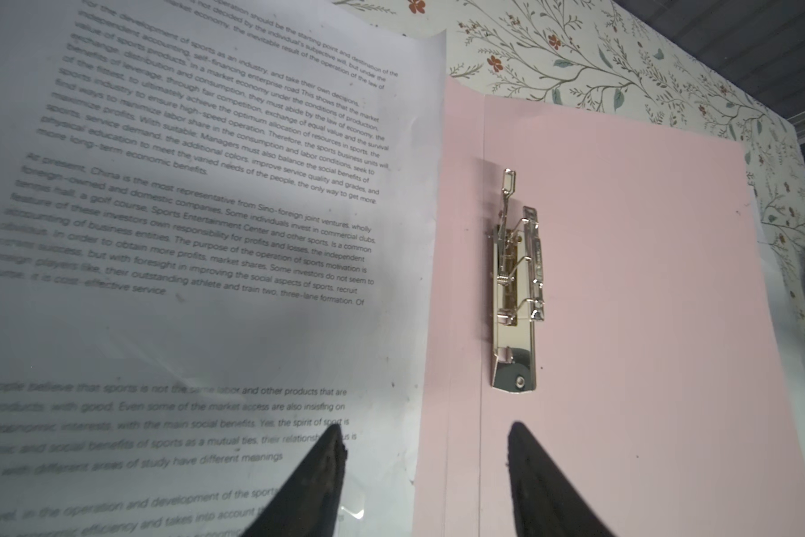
I need to know which of the silver metal clip and the pale pink folder is closer to the gripper fingertips.

For the silver metal clip versus the pale pink folder, the item nearer the tool tip is the silver metal clip.

